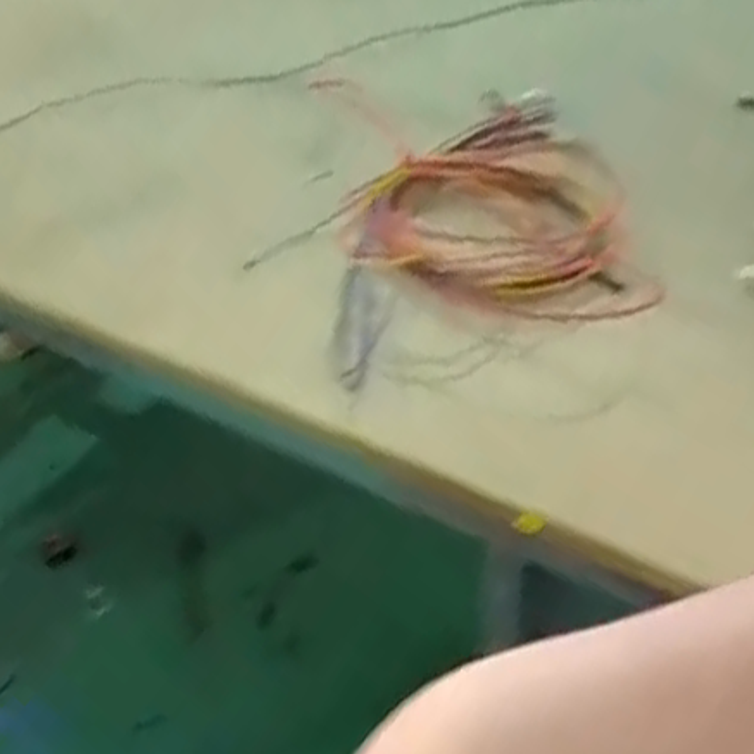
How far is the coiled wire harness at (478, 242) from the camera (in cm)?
76.6
